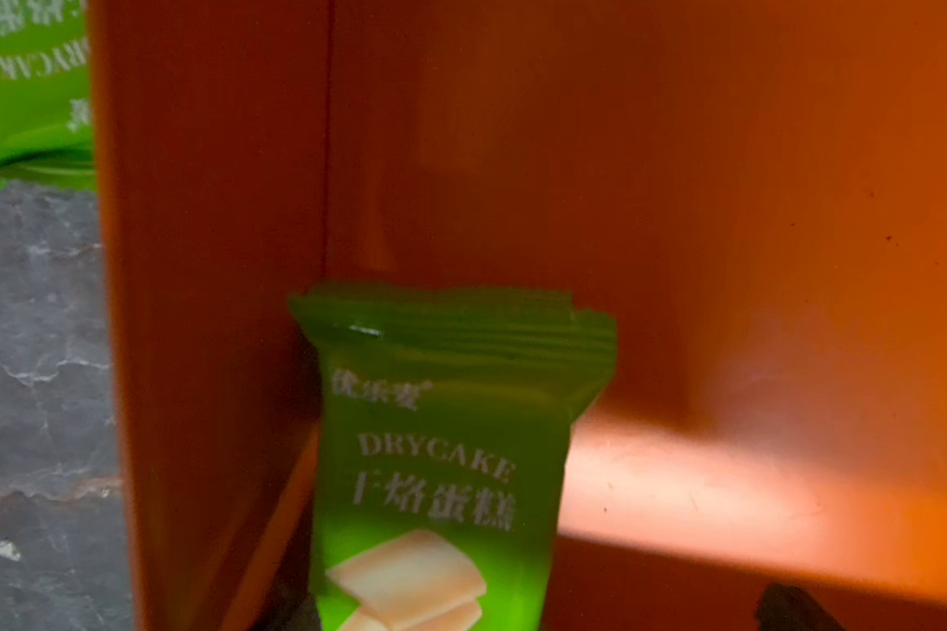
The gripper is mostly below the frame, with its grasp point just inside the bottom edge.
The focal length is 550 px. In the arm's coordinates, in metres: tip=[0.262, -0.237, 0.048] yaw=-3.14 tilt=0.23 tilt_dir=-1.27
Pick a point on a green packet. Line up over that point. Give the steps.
Green packet: pixel (463, 380)
Going straight down, the gripper lands at: (544, 596)
Offset right in the picture ≈ -0.013 m
Offset up in the picture ≈ 0.039 m
Picture right, in the arm's axes = (cos(yaw), sin(yaw)) = (cos(-3.14), sin(-3.14)) = (-1.000, -0.002)
Picture up, in the arm's axes = (-sin(yaw), cos(yaw)) = (0.002, -1.000)
Move = offset right × picture right + offset up × picture up = -0.013 × (-1.000, -0.002) + 0.039 × (0.002, -1.000) = (0.013, -0.039) m
New position = tip + move = (0.262, -0.237) + (0.013, -0.039) = (0.275, -0.276) m
Distance to move = √(0.013² + (-0.039)²) = 0.041 m
Already lined up (within 0.02 m)? 0.041 ≥ 0.02, so no
